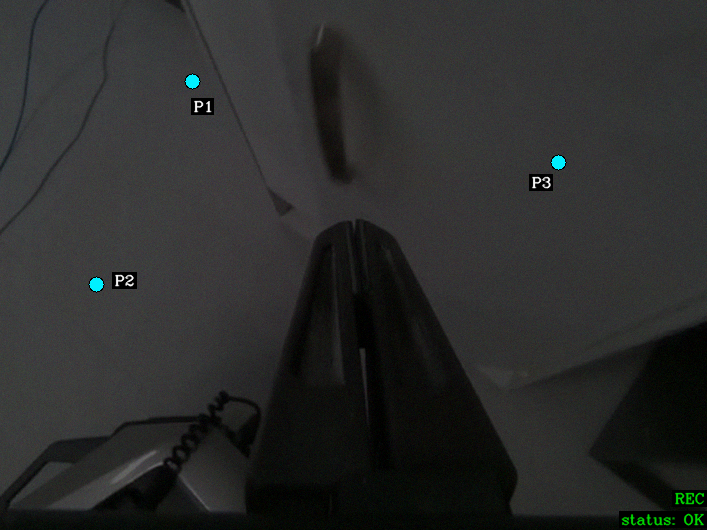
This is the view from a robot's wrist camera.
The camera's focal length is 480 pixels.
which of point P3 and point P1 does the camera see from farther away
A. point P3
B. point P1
B.
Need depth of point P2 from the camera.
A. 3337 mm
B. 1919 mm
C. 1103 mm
C.
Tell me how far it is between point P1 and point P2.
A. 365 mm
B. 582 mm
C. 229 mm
B.
